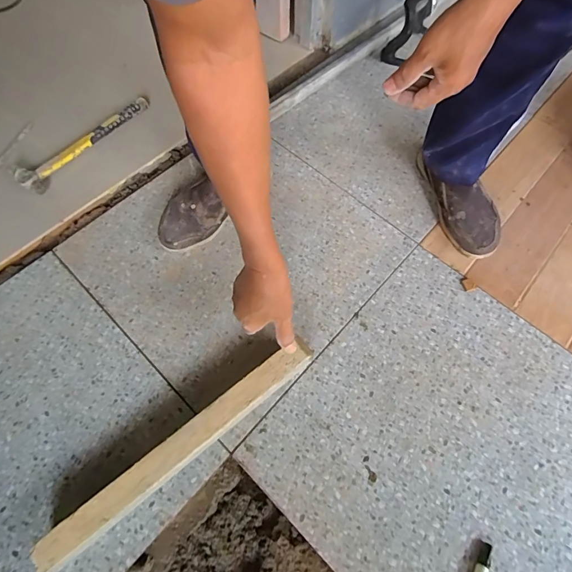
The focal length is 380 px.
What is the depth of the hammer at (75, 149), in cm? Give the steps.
Edges: (16, 182), (149, 105)
Physical span parallel to the image plane ~ 32.9 cm
Span in pixels = sqrt((149 - 16)**2 + (182 - 105)**2) = 154 px
Depth = focal length * physical span / span in pixels = 380 * 32.9 / 154 = 81.2 cm
